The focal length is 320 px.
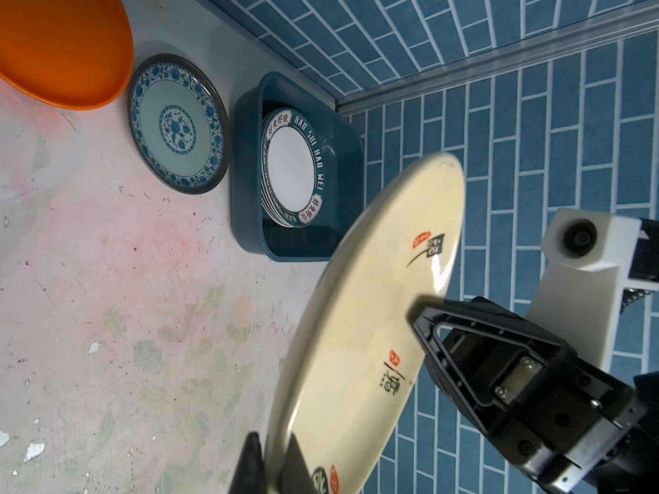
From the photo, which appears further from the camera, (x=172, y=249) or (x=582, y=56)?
(x=582, y=56)

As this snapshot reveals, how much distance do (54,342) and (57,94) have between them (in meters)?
0.214

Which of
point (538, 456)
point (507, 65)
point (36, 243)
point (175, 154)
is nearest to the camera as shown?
point (538, 456)

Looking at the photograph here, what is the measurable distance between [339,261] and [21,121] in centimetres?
32.6

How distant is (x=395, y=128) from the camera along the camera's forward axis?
2.509 ft

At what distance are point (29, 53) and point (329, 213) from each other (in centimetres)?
54.0

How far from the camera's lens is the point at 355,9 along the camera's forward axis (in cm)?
50.4

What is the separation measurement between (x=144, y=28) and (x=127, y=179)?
0.165 m

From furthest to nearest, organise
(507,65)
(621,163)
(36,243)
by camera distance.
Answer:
(507,65) > (621,163) > (36,243)

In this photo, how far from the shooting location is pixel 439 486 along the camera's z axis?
71.9 cm

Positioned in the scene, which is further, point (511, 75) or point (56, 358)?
point (511, 75)

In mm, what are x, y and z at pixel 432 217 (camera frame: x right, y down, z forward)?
(41, -11, 145)

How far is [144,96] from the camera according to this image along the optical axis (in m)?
0.328

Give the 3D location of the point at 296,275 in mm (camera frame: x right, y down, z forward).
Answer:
(-69, 54, 618)

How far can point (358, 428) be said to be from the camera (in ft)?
0.521

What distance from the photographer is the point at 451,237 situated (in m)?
0.162

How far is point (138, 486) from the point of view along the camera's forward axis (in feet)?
1.059

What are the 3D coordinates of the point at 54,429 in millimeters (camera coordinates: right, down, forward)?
(-261, 162, 249)

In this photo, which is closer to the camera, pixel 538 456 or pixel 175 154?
pixel 538 456

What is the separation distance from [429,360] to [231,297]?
0.335 meters

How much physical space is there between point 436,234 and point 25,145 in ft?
1.087

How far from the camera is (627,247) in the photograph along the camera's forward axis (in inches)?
7.64

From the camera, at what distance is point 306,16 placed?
1.653 feet
